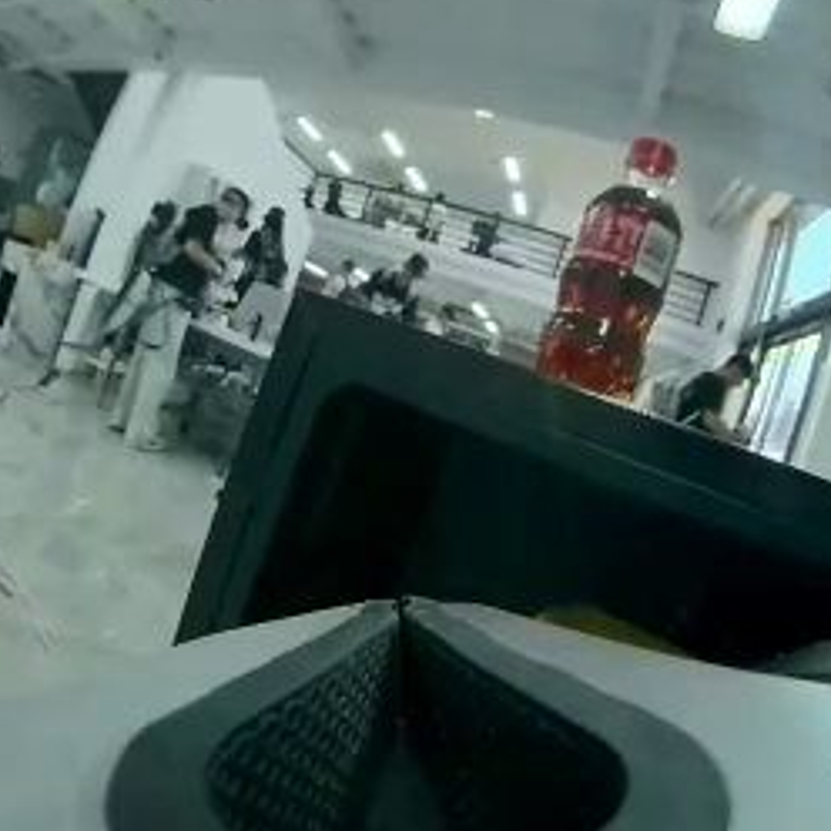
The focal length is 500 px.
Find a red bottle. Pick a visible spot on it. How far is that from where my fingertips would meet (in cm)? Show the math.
Where the fingertips would meet: at (415, 582), depth: about 11.0 cm
Red bottle: at (621, 259), depth: about 26.1 cm
Forward = object depth - fingertip depth = 26.1 - 11.0 = 15.1 cm
Right of the fingertips: about 12.5 cm
Down from the fingertips: about -10.3 cm
Total distance = sqrt(forward^2 + right^2 + down^2) = sqrt(15.1^2 + 12.5^2 + (-10.3)^2) = 22.1 cm
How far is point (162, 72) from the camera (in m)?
3.81
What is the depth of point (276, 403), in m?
0.25
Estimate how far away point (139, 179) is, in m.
3.67
